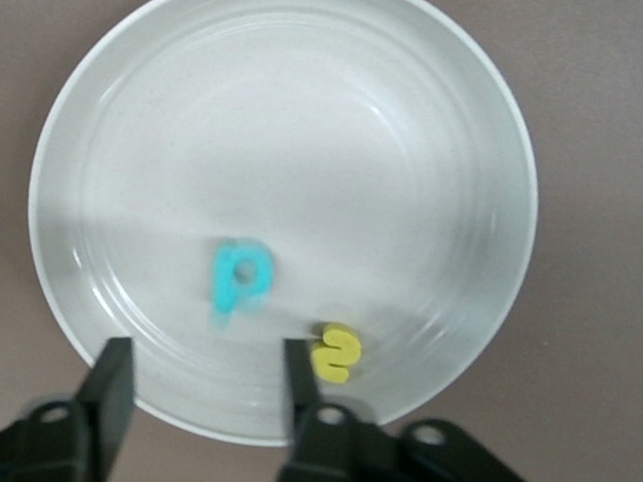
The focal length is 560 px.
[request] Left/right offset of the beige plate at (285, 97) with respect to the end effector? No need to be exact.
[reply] 3 centimetres right
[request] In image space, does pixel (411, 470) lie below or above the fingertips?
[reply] below
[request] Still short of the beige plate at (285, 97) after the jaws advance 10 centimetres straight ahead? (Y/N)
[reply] N
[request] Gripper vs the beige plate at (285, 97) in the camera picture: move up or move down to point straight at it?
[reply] up
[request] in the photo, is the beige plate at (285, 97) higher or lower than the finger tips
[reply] higher
